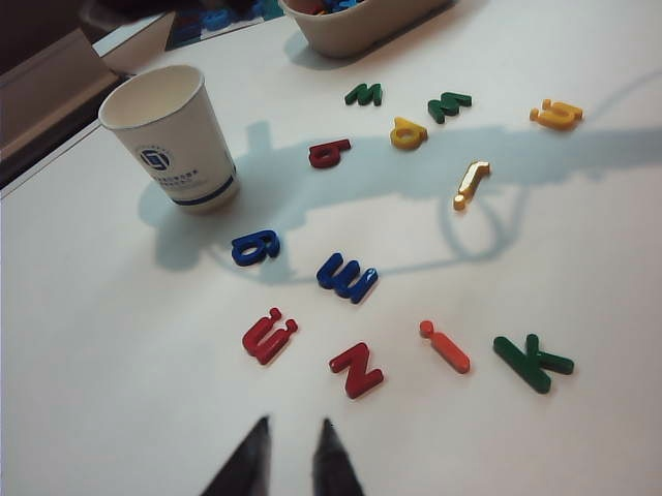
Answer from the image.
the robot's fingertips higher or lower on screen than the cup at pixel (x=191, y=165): lower
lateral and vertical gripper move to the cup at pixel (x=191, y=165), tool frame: left: 9.3 cm, then down: 2.5 cm
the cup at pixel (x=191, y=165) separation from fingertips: 25.7 cm
